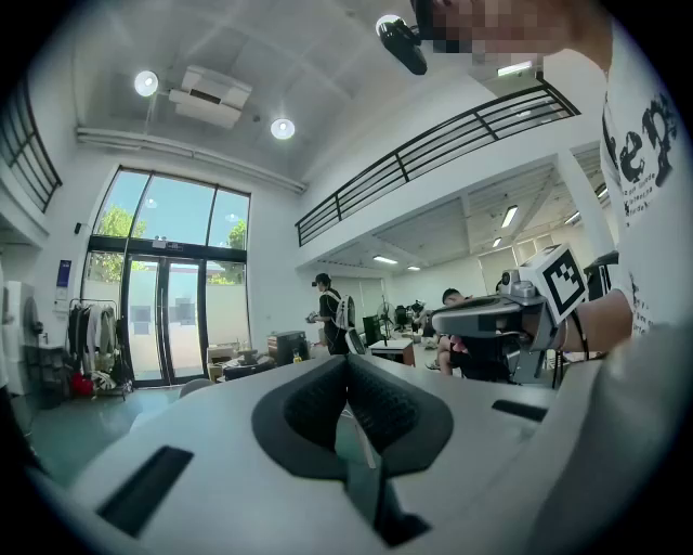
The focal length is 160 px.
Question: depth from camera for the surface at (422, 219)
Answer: The distance between the lens and the surface at (422, 219) is 323.1 centimetres.

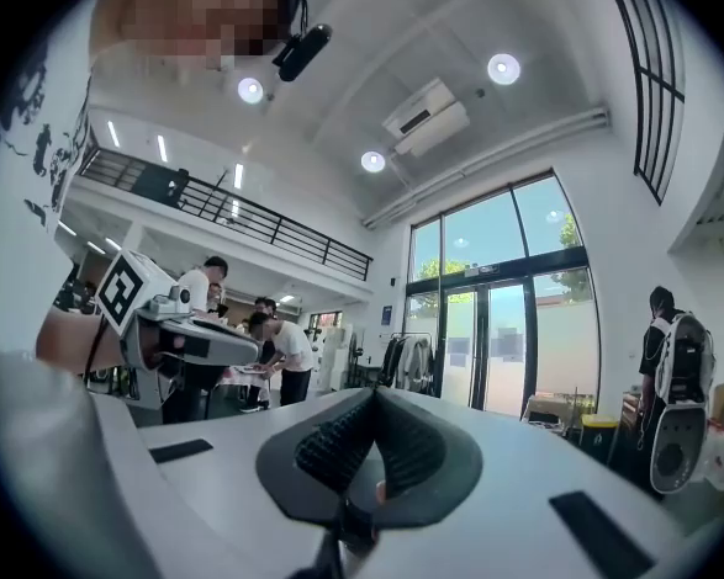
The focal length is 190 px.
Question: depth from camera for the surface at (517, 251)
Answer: The distance between the lens and the surface at (517, 251) is 279.1 centimetres.

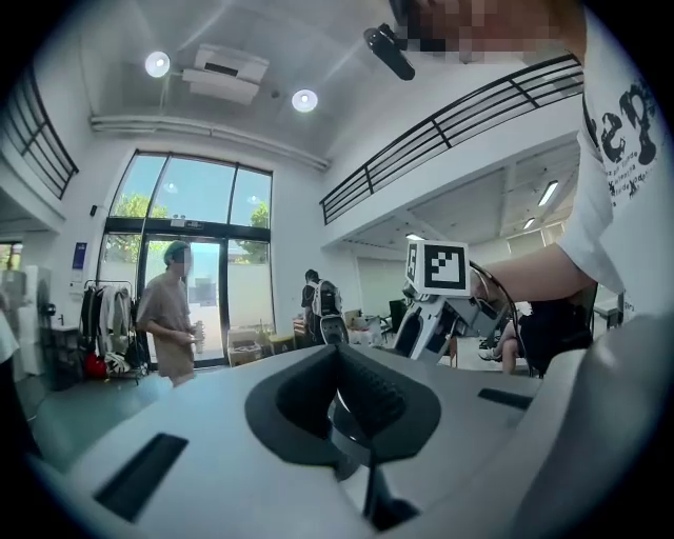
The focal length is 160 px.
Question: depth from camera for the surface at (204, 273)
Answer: The distance between the lens and the surface at (204, 273) is 269.4 centimetres.

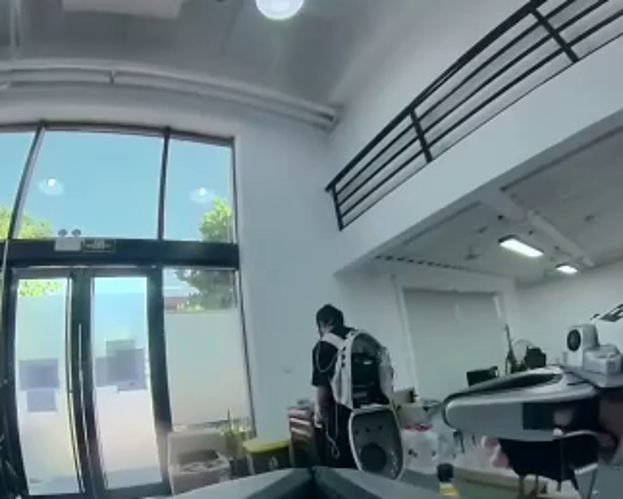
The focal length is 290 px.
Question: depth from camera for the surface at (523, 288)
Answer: The distance between the lens and the surface at (523, 288) is 646.9 centimetres.

